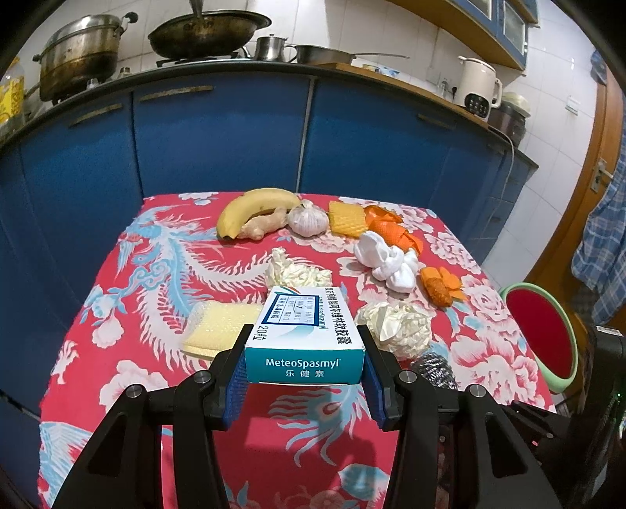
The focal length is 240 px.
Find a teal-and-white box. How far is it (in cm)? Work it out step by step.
Position in the image: (305, 338)
Opposite edges: (250, 334), (360, 336)
Size in the image = sqrt((360 - 250)^2 + (336 - 334)^2) = 110 px
Actual size: about 4.7 cm
Distance from the camera = focal length * actual size / size in the image = 240 * 4.7 / 110 = 10.3 cm
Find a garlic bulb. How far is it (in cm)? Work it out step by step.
Position in the image: (307, 219)
Opposite edges: (292, 209), (324, 232)
Size in the image = sqrt((324 - 292)^2 + (232 - 209)^2) = 39 px
Actual size: about 5.3 cm
Distance from the camera = focal length * actual size / size in the image = 240 * 5.3 / 39 = 32.6 cm
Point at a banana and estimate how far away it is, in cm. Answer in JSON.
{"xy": [255, 202], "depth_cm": 32.8}
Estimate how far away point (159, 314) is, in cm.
20.0
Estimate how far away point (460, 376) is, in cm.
18.8
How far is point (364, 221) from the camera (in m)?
0.34
